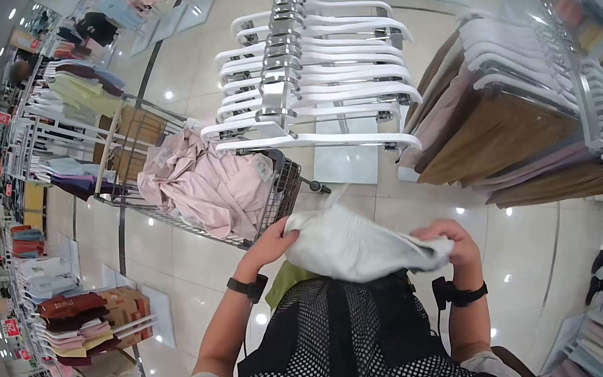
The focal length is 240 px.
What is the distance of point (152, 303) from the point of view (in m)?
1.755

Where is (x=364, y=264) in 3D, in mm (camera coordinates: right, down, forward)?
(103, 124, 376)

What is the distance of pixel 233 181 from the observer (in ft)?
2.821

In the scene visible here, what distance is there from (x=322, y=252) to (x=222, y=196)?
0.513 metres

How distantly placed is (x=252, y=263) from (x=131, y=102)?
1.662m

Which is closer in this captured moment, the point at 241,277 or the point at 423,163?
the point at 241,277

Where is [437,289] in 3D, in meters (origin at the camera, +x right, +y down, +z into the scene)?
(0.276, 0.205, 0.406)

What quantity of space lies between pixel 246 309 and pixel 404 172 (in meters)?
1.271

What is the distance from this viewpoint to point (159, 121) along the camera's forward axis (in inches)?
37.68

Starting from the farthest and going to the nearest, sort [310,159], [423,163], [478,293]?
1. [310,159]
2. [423,163]
3. [478,293]

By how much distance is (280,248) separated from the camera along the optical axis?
53.1cm

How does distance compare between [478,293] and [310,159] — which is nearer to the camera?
[478,293]

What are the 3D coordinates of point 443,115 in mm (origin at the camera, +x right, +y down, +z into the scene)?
(373, -195, 541)

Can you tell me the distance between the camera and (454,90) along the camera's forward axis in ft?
1.386

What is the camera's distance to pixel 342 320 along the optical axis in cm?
32.0

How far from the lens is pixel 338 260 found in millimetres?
414

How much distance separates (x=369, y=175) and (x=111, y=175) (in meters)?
1.686

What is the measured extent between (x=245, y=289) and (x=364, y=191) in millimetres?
1144

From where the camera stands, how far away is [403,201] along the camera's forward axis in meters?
1.534

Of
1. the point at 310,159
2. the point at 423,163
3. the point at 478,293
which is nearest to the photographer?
the point at 478,293

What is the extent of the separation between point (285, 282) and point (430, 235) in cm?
45.8

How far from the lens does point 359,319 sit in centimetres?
32.8

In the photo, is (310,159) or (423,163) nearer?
(423,163)
